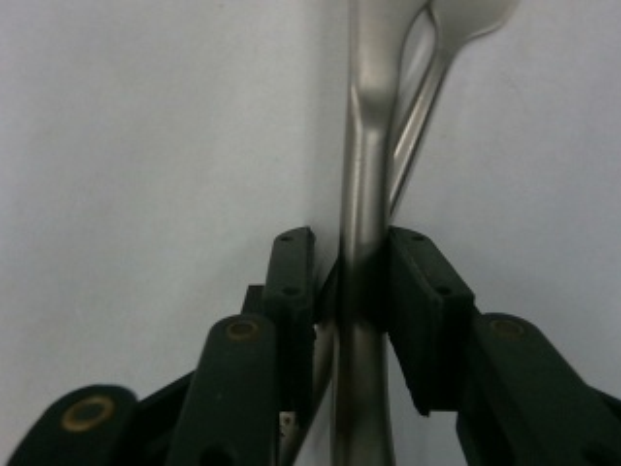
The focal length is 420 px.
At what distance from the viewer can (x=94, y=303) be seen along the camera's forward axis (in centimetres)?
11.3

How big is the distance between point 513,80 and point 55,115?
118 millimetres

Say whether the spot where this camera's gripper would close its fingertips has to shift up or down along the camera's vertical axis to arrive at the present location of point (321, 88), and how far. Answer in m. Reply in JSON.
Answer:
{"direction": "up", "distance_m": 0.045}

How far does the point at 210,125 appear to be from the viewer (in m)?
0.11

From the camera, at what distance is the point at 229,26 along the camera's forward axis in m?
0.11

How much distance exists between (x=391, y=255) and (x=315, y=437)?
0.05 meters

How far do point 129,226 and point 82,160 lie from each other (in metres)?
0.02

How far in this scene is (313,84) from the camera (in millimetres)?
107

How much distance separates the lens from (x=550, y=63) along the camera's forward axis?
105mm

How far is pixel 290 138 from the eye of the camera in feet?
0.36

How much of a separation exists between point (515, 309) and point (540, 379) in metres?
0.06

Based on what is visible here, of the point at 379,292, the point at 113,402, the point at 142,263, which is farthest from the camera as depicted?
the point at 142,263

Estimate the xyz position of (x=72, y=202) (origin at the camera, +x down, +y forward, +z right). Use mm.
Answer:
(-8, 111, -63)

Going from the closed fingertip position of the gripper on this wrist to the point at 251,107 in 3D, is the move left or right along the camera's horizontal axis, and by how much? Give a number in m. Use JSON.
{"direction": "left", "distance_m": 0.026}

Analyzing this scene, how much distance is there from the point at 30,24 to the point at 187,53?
0.04 meters

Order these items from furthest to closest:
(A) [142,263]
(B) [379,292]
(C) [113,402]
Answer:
(A) [142,263]
(B) [379,292]
(C) [113,402]

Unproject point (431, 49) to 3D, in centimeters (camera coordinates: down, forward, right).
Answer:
(-4.6, 10.6, 3.1)

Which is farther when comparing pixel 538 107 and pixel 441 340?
pixel 538 107

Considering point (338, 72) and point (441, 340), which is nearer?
point (441, 340)

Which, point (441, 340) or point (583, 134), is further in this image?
point (583, 134)

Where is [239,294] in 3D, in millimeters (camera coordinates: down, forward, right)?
(16, 112, -19)

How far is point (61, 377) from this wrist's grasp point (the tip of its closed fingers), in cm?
8.5

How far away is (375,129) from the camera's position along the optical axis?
4.13 inches

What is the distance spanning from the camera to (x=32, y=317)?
4.46 inches

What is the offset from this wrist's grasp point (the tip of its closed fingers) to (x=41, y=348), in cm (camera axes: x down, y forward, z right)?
(2.4, 0.0, -8.3)

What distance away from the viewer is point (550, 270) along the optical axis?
0.11 meters

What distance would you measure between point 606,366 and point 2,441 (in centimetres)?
16.5
